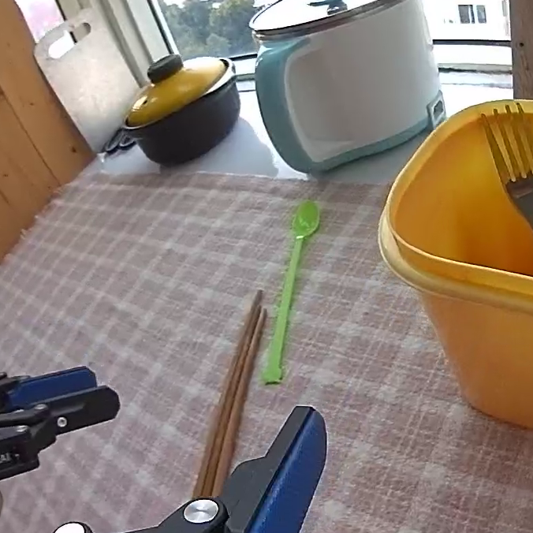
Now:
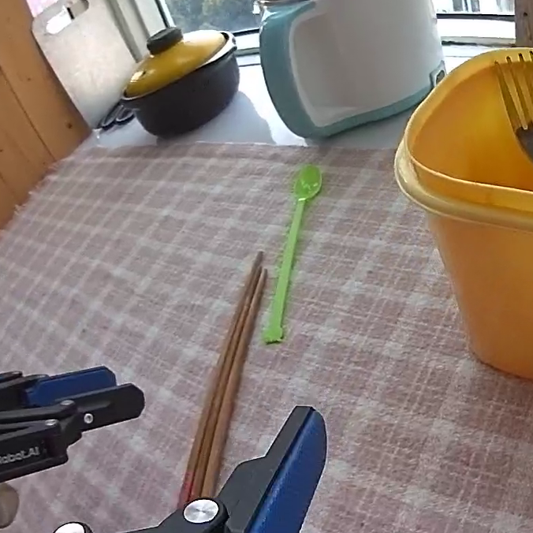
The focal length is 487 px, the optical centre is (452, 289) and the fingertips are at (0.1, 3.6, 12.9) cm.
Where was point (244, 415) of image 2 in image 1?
[245, 454]
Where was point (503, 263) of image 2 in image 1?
[485, 331]
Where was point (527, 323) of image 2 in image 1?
[512, 380]
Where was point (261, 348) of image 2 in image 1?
[260, 388]
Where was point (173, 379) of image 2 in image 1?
[177, 416]
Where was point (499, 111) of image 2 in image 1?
[487, 164]
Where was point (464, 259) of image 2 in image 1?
[448, 326]
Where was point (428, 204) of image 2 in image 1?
[411, 277]
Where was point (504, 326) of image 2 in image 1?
[491, 381]
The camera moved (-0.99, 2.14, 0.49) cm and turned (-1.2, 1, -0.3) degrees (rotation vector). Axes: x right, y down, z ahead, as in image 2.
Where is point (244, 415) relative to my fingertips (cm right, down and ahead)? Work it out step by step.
In image 1: (245, 454)
Lens distortion: too large to triangulate
Estimated depth ~ 27.0 cm
Right of the camera ~ -12.6 cm
Down from the camera ~ 7.7 cm
Offset = (right, down, depth) - fingertips = (-12.6, 7.7, 27.0) - (0.1, 3.6, 12.9) = (-12.7, 4.1, 14.1) cm
Would the fingertips close on that exact spot? no
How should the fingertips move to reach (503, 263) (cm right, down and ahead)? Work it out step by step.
In image 1: (485, 331)
Lens distortion: small
Without the rotation = (485, 331) rotated by (1.2, -1, 0.3) degrees = (476, 321)
Shift in y = 321 - 263 = 58 px
Pixels from centre = 321 - 289 = 32 px
Depth = (focal length * move down - pixels from centre * move ahead) / shift = (487 * 2.14 - 32 * 0.49) / 58 = (1042.18 - 15.68) / 58 = 1026.5 / 58 = 17.7 cm
Right of the camera = (x - centre x) * depth / focal length = (503 - 452) * 17.7 / 487 = 1.9 cm
Down from the camera = (y - centre y) * depth / focal length = (263 - 289) * 17.7 / 487 = -0.9 cm
Offset = (right, down, depth) - fingertips = (1.9, -0.9, 17.7) - (0.1, 3.6, 12.9) = (1.8, -4.5, 4.8) cm
Would the fingertips close on that exact spot? no
